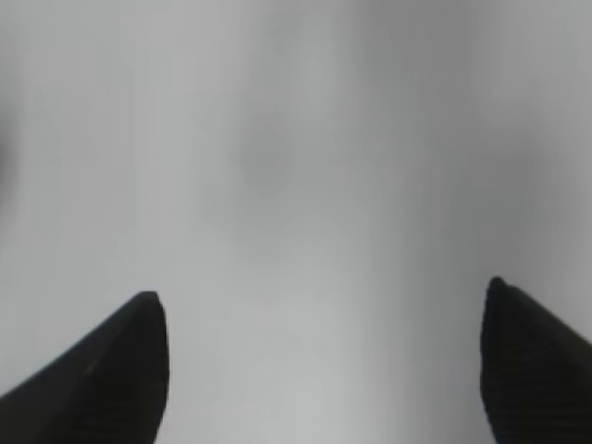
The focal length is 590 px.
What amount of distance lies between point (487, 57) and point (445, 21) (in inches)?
0.87

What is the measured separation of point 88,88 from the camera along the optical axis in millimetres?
242

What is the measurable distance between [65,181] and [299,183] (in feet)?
0.305

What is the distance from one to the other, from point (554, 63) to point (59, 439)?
21.8cm

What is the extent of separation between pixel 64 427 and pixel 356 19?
19.6 centimetres

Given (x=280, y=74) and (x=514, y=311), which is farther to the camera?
(x=280, y=74)

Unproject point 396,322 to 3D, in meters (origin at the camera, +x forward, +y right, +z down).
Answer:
(0.231, 0.039, 0.039)

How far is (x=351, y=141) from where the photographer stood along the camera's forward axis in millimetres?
233

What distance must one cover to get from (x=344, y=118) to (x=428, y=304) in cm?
8.0

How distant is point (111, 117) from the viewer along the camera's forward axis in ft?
0.789

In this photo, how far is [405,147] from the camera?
23.1 cm

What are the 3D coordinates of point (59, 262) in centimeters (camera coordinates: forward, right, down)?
(24.2, -9.3, 1.6)

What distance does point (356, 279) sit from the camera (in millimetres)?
232

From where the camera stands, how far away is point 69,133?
0.242 meters

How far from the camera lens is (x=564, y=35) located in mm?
226

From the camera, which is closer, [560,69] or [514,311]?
[514,311]

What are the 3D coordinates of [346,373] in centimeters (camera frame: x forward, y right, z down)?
(23.2, 2.0, 5.9)

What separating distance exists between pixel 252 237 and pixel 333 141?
0.163 feet

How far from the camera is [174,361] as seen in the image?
0.238 meters

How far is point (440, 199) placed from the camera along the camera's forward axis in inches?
9.04

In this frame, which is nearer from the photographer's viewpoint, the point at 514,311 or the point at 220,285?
the point at 514,311
